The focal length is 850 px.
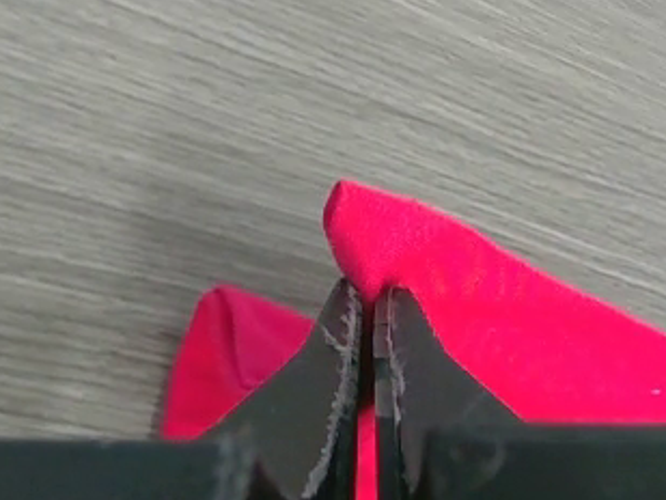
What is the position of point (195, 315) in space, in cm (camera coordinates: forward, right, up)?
(21.2, -3.4, -1.6)

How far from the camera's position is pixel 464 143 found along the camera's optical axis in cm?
26.3

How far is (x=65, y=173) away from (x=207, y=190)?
0.115 ft

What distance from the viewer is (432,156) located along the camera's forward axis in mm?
256

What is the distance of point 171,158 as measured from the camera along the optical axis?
0.717ft

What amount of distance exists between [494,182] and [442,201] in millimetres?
22

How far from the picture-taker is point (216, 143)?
8.85 inches

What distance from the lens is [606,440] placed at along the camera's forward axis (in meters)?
0.034

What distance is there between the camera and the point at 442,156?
0.846 ft

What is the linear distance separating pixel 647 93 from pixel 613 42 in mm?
23

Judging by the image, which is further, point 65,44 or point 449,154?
point 449,154

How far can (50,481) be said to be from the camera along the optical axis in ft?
0.112

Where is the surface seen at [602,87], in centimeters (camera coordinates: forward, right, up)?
(29.7, 9.7, 5.9)

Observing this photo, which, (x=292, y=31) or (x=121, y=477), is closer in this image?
(x=121, y=477)

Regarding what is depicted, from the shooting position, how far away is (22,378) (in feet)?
0.633

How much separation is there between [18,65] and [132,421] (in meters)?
0.089

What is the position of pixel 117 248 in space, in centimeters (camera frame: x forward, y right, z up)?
(20.8, -5.1, 0.0)

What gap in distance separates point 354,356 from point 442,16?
7.29 inches

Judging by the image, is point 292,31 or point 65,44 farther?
point 292,31

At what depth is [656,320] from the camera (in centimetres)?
28.5

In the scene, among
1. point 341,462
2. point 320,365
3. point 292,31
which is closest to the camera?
point 341,462

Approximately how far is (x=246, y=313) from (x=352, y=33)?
0.093 m

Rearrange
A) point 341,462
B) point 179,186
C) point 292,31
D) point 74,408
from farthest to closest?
point 292,31 → point 179,186 → point 74,408 → point 341,462
